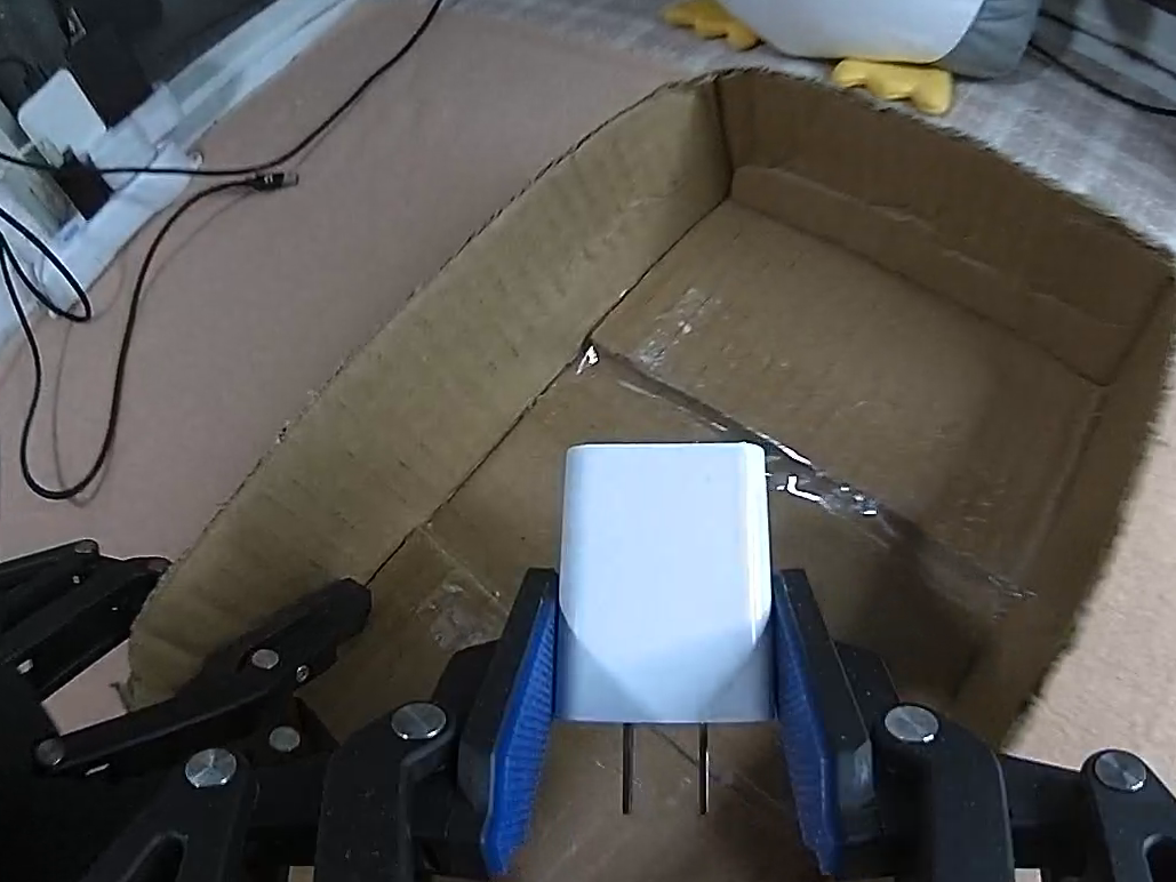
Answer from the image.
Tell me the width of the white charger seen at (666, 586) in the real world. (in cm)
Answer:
3.3 centimeters
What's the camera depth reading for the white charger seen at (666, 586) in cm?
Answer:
10.6 centimeters
